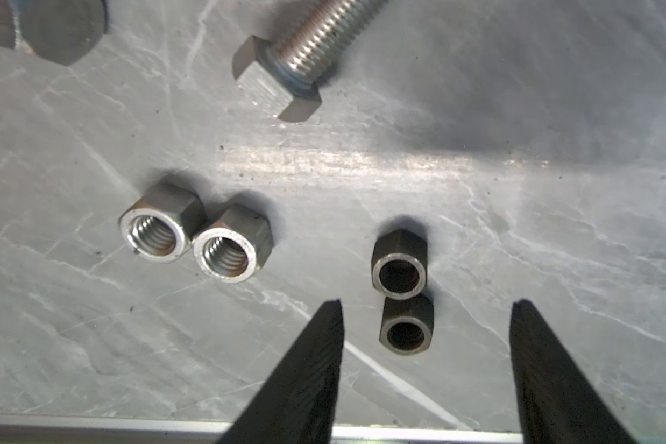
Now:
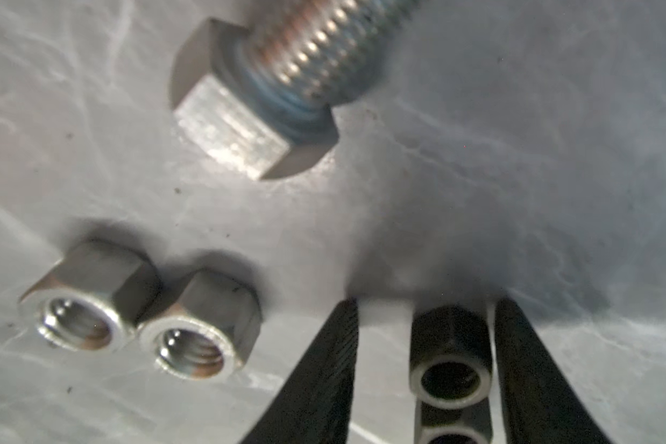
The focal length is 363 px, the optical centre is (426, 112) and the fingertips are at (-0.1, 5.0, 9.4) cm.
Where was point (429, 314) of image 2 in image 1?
[386, 236]
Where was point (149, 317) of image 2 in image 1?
[201, 231]
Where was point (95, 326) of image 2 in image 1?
[164, 239]
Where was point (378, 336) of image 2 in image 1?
[352, 255]
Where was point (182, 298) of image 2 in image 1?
[221, 218]
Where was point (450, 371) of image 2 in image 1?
[400, 274]
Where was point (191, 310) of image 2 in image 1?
[228, 225]
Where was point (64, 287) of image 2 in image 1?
[148, 207]
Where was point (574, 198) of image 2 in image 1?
[473, 147]
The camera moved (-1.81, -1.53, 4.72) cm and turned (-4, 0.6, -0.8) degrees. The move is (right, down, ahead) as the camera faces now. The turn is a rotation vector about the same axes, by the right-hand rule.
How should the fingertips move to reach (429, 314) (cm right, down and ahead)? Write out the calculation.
Match in image 1: (386, 236)
Lens distortion: small
Without the rotation = (386, 236) rotated by (4, -0.6, 0.8) degrees = (382, 208)
Disparity in y = 208 - 314 = -106 px
Pixels from centre = 208 - 112 = 96 px
Depth = (focal length * move down - pixels from centre * move ahead) / disparity = (363 * (-1.53) - 96 * 4.72) / (-106) = (-555.39 - 453.12) / (-106) = -1008.51 / (-106) = 9.5 cm
Right of the camera: about 0.1 cm
Down from the camera: about 5.0 cm
Offset = (right, down, depth) - fingertips = (0.1, 5.0, 9.5) - (-0.1, 5.0, 9.4) = (0.2, 0.0, 0.1) cm
Would the fingertips close on that exact spot? yes
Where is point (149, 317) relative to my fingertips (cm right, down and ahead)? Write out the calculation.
Match in image 1: (201, 231)
Lens distortion: small
Without the rotation = (201, 231) rotated by (4, -0.6, 0.8) degrees = (199, 201)
Disparity in y = 201 - 317 = -116 px
Pixels from centre = 201 - 112 = 89 px
Depth = (focal length * move down - pixels from centre * move ahead) / disparity = (363 * (-1.53) - 89 * 4.72) / (-116) = (-555.39 - 420.08) / (-116) = -975.47 / (-116) = 8.4 cm
Right of the camera: about -6.4 cm
Down from the camera: about 4.5 cm
Offset = (right, down, depth) - fingertips = (-6.4, 4.5, 8.4) - (-0.1, 5.0, 9.4) = (-6.3, -0.5, -1.0) cm
Would the fingertips close on that exact spot? no
